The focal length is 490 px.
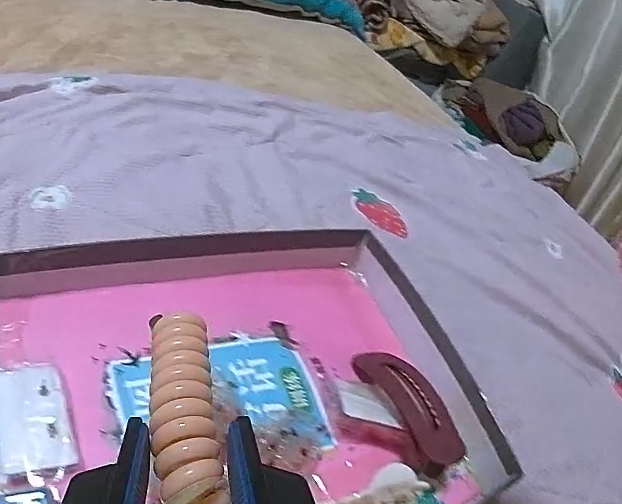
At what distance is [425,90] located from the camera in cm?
171.3

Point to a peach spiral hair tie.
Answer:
(181, 399)

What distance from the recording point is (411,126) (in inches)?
29.01

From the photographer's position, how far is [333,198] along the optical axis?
484mm

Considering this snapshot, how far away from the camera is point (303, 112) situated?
2.037 ft

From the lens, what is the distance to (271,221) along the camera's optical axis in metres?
0.418

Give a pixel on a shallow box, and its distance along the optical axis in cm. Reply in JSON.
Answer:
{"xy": [432, 334], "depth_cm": 34.8}

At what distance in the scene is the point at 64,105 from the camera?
1.468 feet

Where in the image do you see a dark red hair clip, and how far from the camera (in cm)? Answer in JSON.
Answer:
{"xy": [403, 399], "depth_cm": 28.8}

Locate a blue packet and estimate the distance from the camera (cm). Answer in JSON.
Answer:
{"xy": [266, 384], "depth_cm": 29.0}

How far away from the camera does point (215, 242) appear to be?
33.4cm

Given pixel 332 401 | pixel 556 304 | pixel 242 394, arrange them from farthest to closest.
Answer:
1. pixel 556 304
2. pixel 332 401
3. pixel 242 394

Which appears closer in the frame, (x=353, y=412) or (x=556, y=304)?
(x=353, y=412)

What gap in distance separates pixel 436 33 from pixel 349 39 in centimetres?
71.5

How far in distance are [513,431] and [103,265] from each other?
1.077 ft

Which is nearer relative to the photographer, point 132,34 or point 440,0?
point 132,34

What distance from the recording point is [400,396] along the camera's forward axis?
289 mm

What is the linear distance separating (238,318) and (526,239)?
0.429m

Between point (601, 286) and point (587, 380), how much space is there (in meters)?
0.204

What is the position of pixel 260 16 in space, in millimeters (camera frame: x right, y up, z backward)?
(-85, 541, -1020)

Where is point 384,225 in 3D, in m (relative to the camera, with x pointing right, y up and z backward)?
(0.073, 0.027, -0.478)
